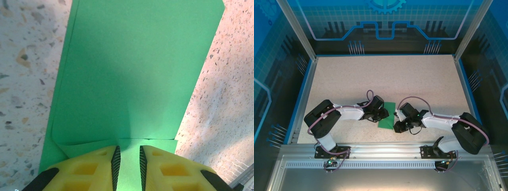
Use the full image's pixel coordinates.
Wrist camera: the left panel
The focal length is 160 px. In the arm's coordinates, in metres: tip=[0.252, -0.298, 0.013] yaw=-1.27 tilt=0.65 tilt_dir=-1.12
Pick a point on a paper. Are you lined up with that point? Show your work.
Paper: at (135, 71)
Going straight down, the gripper lands at: (124, 147)
Offset right in the picture ≈ 0.007 m
Offset up in the picture ≈ 0.047 m
Picture right, in the arm's axes = (cos(yaw), sin(yaw)) = (cos(-1.27), sin(-1.27)) = (0.296, -0.955)
Picture up, in the arm's axes = (-sin(yaw), cos(yaw)) = (0.955, 0.296)
Move = offset right × picture right + offset up × picture up = 0.007 × (0.296, -0.955) + 0.047 × (0.955, 0.296) = (0.047, 0.007) m
Target = tip + move = (0.252, -0.298) + (0.047, 0.007) = (0.299, -0.291) m
Distance to move = √(0.047² + 0.007²) = 0.048 m
Lined up (within 0.02 m)? 0.048 ≥ 0.02, so no
